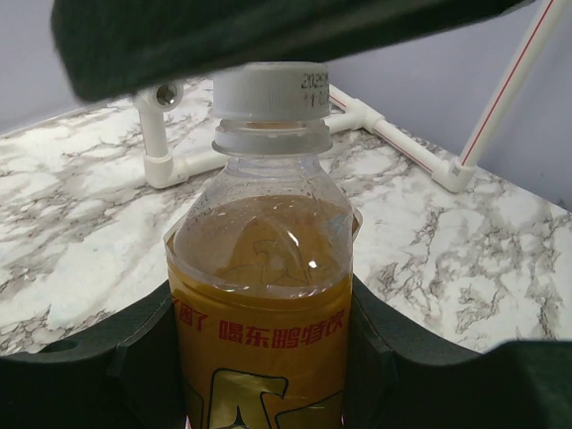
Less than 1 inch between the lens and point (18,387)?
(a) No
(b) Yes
a

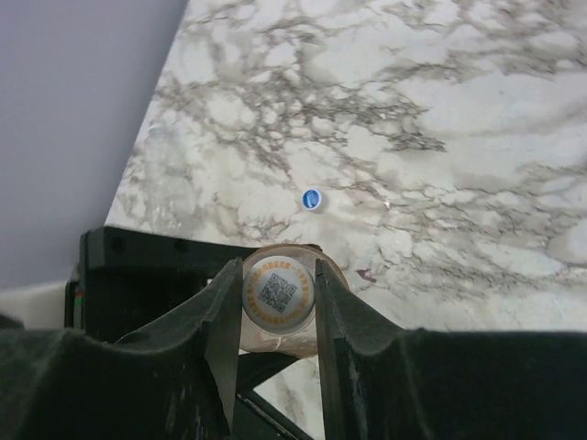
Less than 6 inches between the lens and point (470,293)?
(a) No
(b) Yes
a

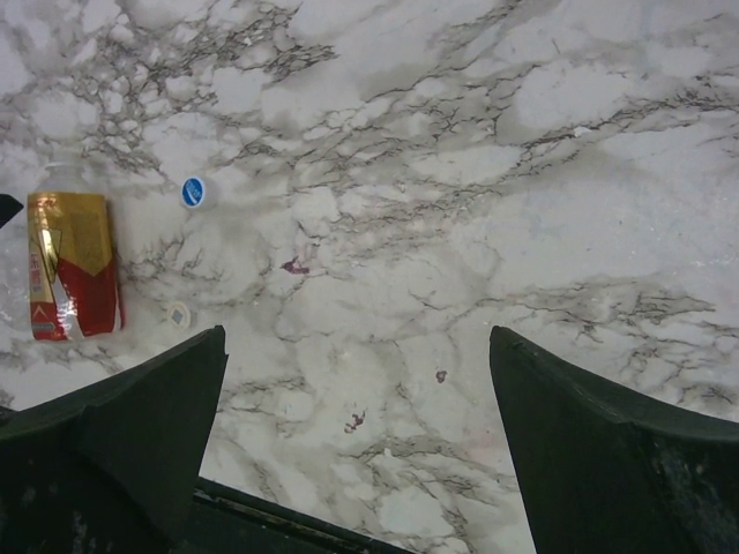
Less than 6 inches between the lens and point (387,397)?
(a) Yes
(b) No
b

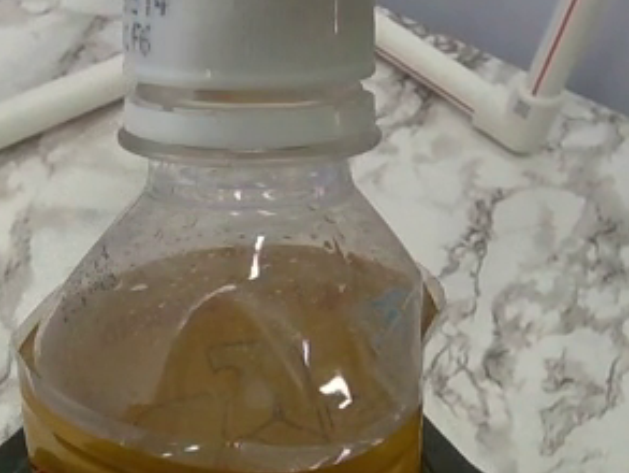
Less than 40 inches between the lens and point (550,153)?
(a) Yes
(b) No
a

